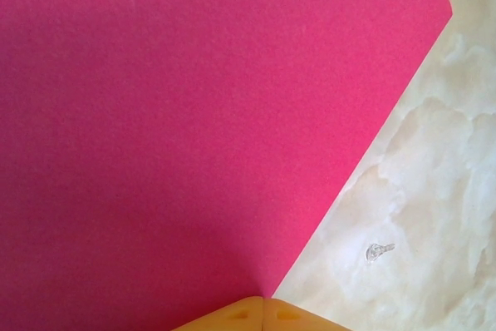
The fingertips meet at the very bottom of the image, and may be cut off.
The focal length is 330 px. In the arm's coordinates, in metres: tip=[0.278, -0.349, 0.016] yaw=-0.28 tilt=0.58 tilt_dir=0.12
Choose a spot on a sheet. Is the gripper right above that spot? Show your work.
Sheet: at (165, 143)
Going straight down, the gripper lands at: (263, 315)
Offset right in the picture ~ -0.026 m
Offset up in the picture ~ 0.050 m
Picture right, in the arm's axes = (cos(yaw), sin(yaw)) = (cos(-0.28), sin(-0.28)) = (0.961, -0.276)
Picture up, in the arm's axes = (-sin(yaw), cos(yaw)) = (0.276, 0.961)
Move = offset right * picture right + offset up * picture up = -0.026 * (0.961, -0.276) + 0.050 * (0.276, 0.961) = (-0.011, 0.055) m
New position = tip + move = (0.278, -0.349) + (-0.011, 0.055) = (0.267, -0.294) m
Distance to move = sqrt((-0.011)**2 + 0.055**2) = 0.056 m
Lined up (within 0.02 m)? 0.056 >= 0.02, so no
